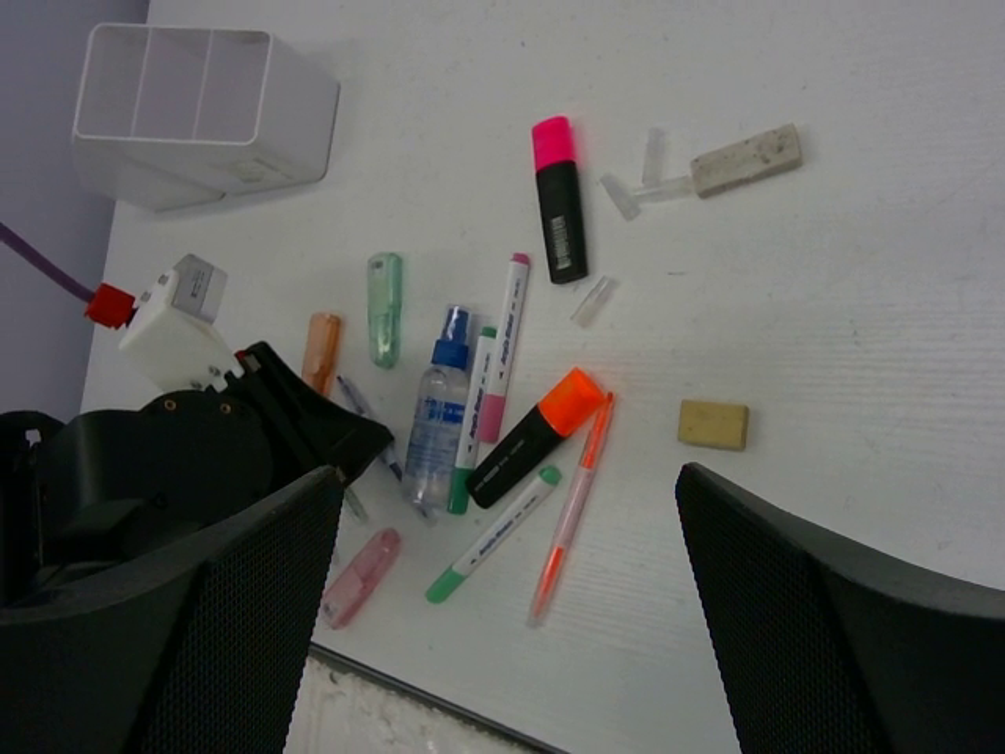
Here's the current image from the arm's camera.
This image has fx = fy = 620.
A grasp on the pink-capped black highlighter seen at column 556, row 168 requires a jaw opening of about 25 millimeters.
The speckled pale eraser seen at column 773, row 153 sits 311 millimeters from the camera.
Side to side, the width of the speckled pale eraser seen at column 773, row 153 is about 22 millimeters.
